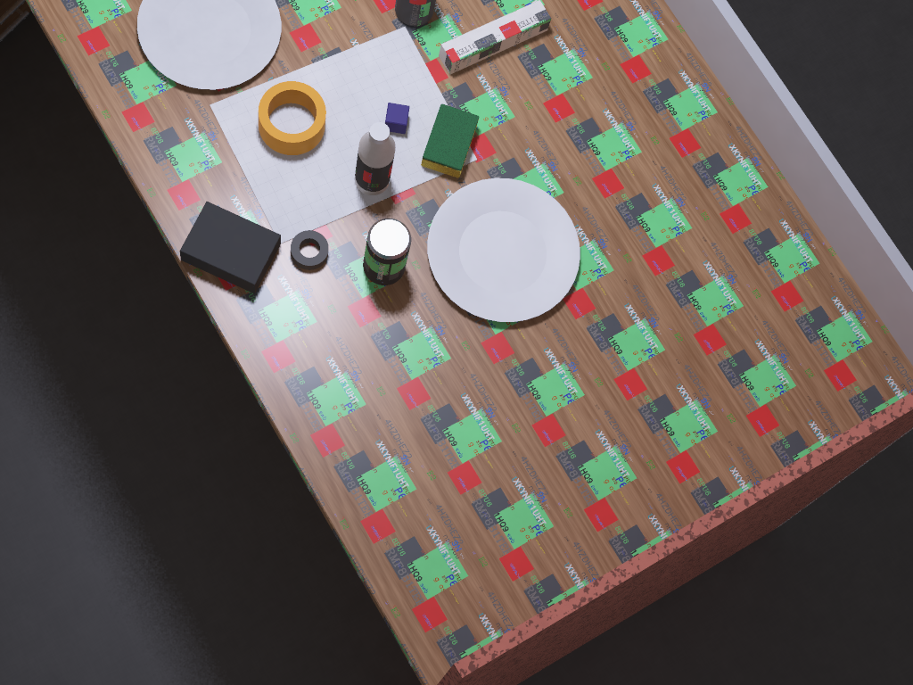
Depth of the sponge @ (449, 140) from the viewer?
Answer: 273 centimetres, roughly.
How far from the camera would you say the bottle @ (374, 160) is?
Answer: Depth: 260 centimetres.
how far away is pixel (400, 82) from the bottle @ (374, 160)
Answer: approx 24 centimetres
